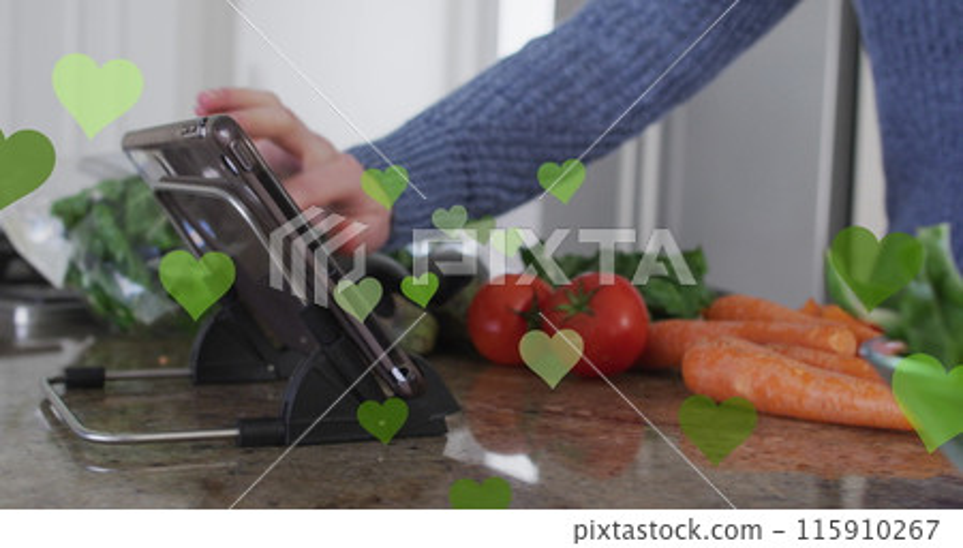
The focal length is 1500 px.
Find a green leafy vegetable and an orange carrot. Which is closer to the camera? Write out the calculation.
Green leafy vegetable: pixel (653, 287), depth ≈ 121.6 cm
Orange carrot: pixel (788, 386), depth ≈ 93.4 cm
Depths: 93.4 < 121.6
Closer to the camera: orange carrot
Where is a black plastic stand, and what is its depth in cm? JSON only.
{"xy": [309, 382], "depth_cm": 83.0}
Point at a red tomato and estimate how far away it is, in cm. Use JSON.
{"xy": [600, 322], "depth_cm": 105.6}
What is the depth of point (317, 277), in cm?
79.3
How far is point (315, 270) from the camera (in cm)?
78.9
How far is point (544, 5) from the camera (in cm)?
122.8
